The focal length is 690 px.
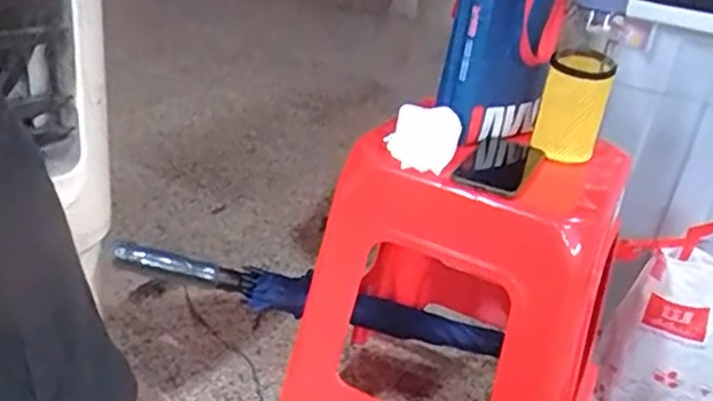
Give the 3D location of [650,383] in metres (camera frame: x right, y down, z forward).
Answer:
(0.474, 0.295, 1.102)

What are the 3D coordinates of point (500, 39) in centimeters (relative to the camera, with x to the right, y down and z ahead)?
(16.0, -17.9, 77.5)

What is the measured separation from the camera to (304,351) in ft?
2.939

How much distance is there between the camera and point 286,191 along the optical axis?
1.692 metres

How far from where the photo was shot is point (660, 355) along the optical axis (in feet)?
3.516

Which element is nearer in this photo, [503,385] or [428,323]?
[503,385]

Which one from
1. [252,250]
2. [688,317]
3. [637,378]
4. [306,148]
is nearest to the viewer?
[688,317]

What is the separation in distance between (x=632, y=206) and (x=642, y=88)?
22.3 centimetres

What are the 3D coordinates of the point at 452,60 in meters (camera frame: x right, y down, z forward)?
(0.110, -0.162, 0.803)

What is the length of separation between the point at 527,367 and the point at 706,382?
0.447 m

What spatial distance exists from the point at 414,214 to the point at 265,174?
1.024 m

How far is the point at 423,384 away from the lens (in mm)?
1169

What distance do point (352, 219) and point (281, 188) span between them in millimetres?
898

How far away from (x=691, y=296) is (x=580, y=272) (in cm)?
35.4

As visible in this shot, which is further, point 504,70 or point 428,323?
point 428,323

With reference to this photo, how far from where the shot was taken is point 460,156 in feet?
2.722

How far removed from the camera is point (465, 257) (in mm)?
753

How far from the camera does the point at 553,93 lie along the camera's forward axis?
821mm

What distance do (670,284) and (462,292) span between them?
12.82 inches

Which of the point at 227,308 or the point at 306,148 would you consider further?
the point at 306,148

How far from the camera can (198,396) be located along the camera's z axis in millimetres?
1073

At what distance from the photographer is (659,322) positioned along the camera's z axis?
1.052 metres

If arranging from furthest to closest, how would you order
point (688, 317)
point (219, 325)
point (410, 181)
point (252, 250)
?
1. point (252, 250)
2. point (219, 325)
3. point (688, 317)
4. point (410, 181)
